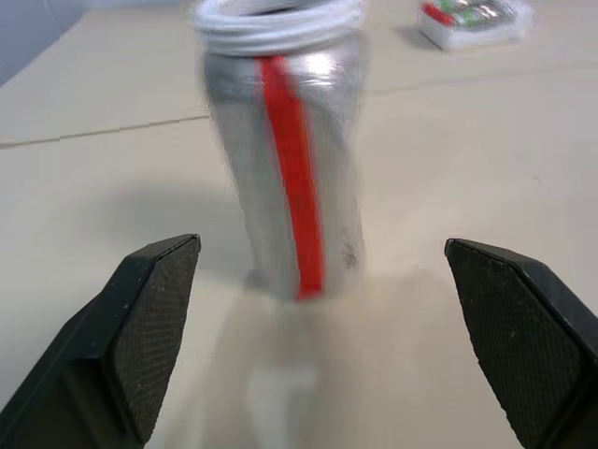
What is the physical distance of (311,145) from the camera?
0.353 feet

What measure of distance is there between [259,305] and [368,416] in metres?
0.06

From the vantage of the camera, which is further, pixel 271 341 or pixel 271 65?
pixel 271 341

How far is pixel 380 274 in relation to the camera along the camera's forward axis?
157 mm

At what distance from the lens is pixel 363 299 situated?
0.15m

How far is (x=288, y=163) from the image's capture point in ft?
0.36

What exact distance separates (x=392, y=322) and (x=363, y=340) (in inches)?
0.53

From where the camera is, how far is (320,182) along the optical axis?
4.62 inches

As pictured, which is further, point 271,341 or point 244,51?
point 271,341

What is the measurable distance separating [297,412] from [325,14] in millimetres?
120

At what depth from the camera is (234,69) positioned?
0.10 meters

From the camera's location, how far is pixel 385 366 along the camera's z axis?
12.9 centimetres

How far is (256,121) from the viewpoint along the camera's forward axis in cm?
10.2

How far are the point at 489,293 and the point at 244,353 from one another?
9.4cm

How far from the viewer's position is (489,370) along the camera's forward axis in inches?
3.15

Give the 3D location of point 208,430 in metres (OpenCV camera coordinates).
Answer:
(-0.030, 0.069, 0.124)

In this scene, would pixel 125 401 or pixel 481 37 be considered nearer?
pixel 125 401

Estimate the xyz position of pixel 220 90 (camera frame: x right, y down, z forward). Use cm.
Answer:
(-2.1, -3.7, 10.1)

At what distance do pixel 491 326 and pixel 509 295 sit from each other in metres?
0.01

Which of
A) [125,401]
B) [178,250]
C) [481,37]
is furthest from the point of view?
[481,37]

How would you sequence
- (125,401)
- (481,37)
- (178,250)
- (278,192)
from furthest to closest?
(481,37) → (278,192) → (178,250) → (125,401)

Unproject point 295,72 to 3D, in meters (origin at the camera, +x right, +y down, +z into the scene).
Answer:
(-0.001, -0.039, 0.095)
